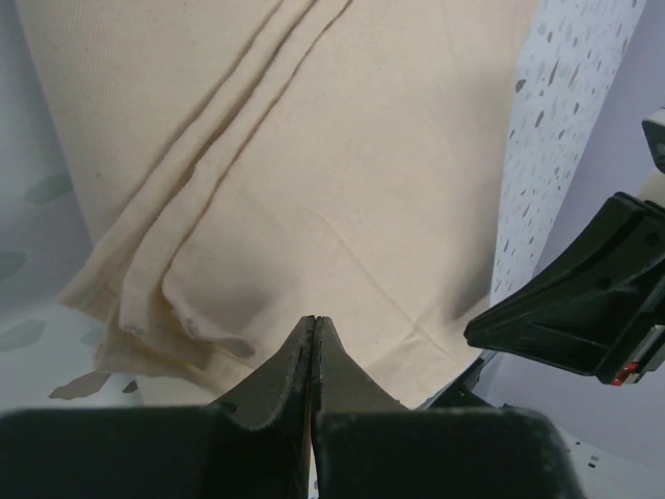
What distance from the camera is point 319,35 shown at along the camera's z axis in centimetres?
12.5

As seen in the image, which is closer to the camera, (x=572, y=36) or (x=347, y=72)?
(x=347, y=72)

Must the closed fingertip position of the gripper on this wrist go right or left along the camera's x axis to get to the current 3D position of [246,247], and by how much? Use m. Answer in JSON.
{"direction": "left", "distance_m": 0.022}

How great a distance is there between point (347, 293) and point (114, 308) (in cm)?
9.4

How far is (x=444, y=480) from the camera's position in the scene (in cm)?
3.0

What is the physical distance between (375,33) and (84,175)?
103mm

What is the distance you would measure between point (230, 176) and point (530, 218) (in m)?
0.507

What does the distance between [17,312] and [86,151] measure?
0.064 m

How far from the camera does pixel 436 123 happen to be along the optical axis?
0.185 meters

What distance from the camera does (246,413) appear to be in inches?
2.67

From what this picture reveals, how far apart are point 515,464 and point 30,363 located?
15.6 centimetres

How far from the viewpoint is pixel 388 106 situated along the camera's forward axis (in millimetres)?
159

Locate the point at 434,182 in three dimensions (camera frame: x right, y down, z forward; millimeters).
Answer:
(47, -35, 200)

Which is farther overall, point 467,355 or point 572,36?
point 572,36

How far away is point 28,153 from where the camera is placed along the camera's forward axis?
4.26 inches

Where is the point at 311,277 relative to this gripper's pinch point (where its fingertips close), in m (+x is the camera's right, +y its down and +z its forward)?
(-0.003, -0.015, 0.011)

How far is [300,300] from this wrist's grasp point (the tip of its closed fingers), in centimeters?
1.4

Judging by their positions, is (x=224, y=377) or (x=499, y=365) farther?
(x=499, y=365)

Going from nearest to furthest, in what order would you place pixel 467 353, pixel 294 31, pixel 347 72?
pixel 294 31 < pixel 347 72 < pixel 467 353

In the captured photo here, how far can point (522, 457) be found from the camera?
1.23 inches

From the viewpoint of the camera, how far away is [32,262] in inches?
4.74

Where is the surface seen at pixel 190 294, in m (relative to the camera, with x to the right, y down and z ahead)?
(-0.044, 0.012, 0.121)

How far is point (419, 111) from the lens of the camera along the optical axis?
0.174 metres

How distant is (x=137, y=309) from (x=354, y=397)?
2.66 inches

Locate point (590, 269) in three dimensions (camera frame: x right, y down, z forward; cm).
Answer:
(14.3, 1.0, 22.9)

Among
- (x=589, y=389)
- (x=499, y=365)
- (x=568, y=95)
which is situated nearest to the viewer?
(x=568, y=95)

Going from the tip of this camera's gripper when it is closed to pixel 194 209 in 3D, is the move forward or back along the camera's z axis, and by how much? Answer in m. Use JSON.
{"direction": "back", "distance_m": 0.037}
